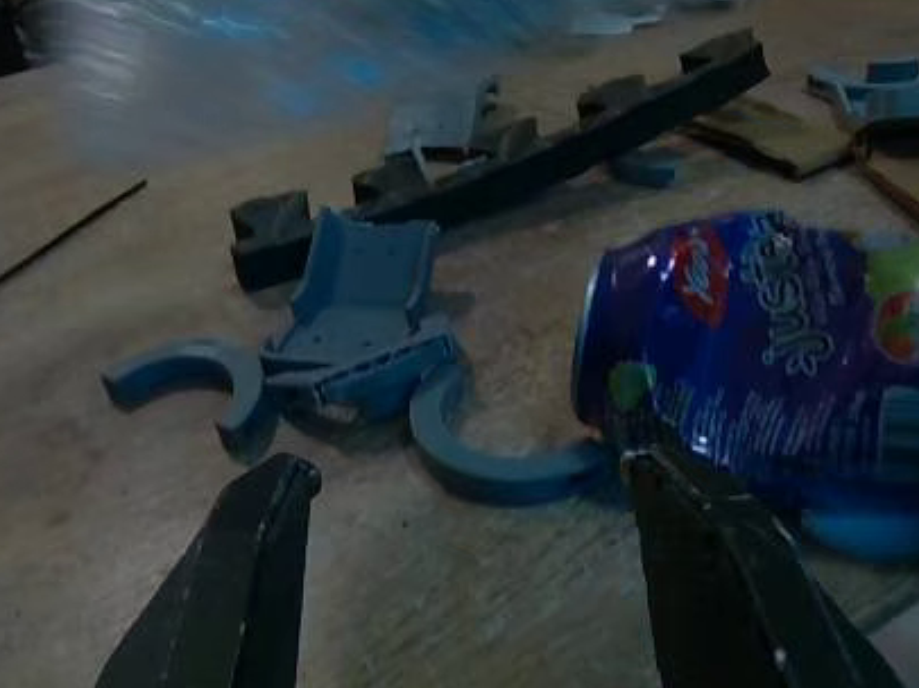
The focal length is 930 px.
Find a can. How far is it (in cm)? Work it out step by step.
Location: (863, 374)
Opposite edges: (798, 507), (836, 231)
Size in the image = sqrt((836 - 798)^2 + (507 - 231)^2) = 279 px
True size: about 6.6 cm
Depth = focal length * true size / size in the image = 930 * 6.6 / 279 = 22.0 cm
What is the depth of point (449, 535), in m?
0.249
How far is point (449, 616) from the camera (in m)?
0.226
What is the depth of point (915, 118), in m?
0.376
